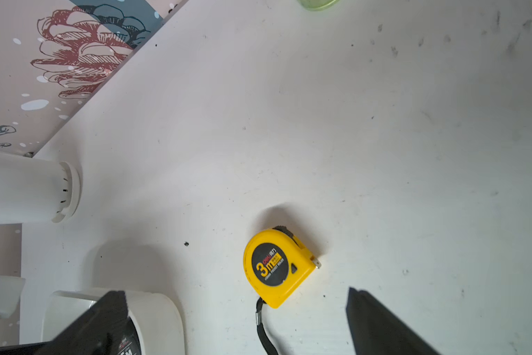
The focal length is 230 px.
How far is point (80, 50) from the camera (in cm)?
44.1
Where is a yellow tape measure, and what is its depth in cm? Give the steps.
Pixel: (279, 262)
Edge pixels: (252, 285), (299, 240)
Span in pixels = √((299 - 252)² + (285 - 240)²) = 65 px
Physical span ≈ 5.8 cm
Depth = focal length · physical span / span in pixels = 230 · 5.8 / 65 = 20.5 cm
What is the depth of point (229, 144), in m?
0.278
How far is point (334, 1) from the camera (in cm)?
22.7
